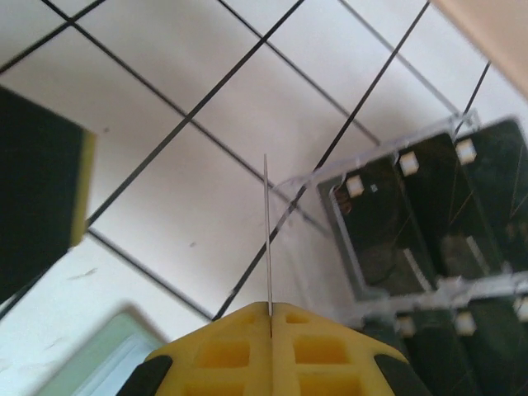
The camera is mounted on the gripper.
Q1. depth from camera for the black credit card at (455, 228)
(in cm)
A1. Around 19.3 centimetres

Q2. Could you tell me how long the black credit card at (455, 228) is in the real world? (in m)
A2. Around 0.086 metres

